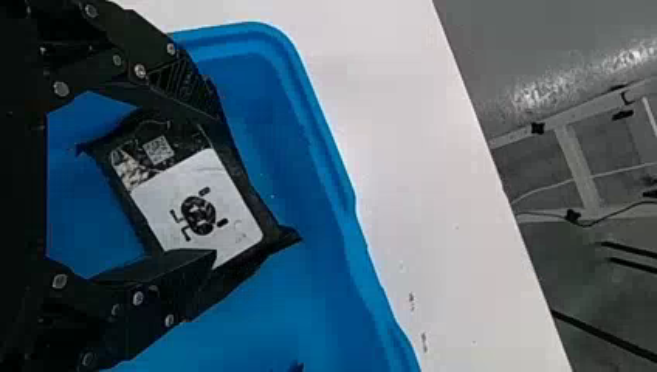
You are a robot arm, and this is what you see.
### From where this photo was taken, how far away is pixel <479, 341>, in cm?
30.2 cm

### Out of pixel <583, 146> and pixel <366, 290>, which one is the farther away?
pixel <583, 146>

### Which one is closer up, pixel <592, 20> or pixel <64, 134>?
pixel <64, 134>

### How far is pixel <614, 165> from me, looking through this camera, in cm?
154.3 cm

